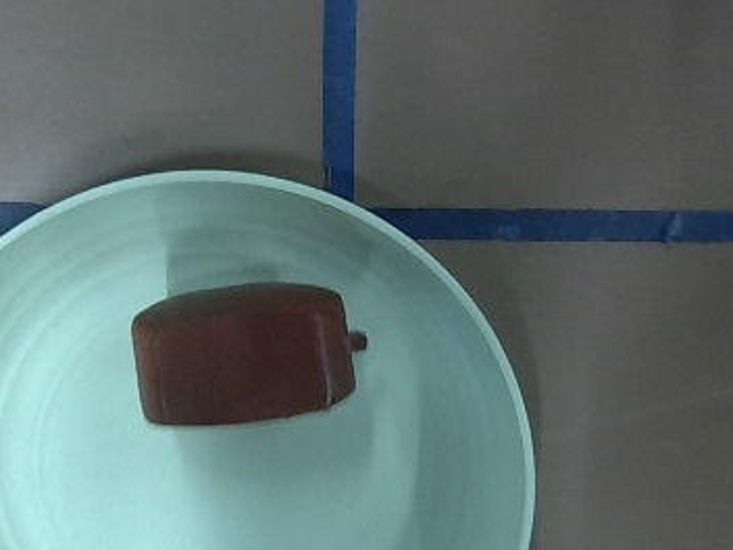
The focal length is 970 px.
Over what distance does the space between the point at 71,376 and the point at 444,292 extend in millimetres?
120

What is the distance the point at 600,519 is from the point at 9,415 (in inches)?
7.84

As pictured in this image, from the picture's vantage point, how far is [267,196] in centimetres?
28.1

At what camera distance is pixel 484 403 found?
301 mm

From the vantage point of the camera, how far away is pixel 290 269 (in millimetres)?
300

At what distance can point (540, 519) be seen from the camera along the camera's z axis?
329mm

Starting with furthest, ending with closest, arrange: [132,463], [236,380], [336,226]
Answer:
[132,463] > [336,226] > [236,380]

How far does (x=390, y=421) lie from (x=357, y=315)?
37 millimetres

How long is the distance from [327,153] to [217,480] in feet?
0.367

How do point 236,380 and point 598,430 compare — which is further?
point 598,430

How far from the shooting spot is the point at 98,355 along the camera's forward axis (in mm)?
301

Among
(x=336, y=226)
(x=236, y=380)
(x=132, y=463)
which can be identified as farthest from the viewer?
(x=132, y=463)

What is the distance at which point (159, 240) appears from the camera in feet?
0.959

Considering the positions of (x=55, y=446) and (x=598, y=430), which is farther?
(x=598, y=430)

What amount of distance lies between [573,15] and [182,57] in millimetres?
119

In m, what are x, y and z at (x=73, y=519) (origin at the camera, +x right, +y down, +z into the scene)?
(-0.096, 0.080, 0.308)

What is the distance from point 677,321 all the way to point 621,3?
0.334 feet

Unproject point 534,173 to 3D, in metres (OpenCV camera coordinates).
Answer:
(0.052, -0.031, 0.307)

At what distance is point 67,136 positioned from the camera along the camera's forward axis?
0.960 ft

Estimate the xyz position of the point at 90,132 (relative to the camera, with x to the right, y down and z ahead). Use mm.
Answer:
(-84, -44, 293)

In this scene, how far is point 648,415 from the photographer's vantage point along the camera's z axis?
0.325m

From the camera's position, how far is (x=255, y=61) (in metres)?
0.294

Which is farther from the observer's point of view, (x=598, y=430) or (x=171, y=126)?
(x=598, y=430)
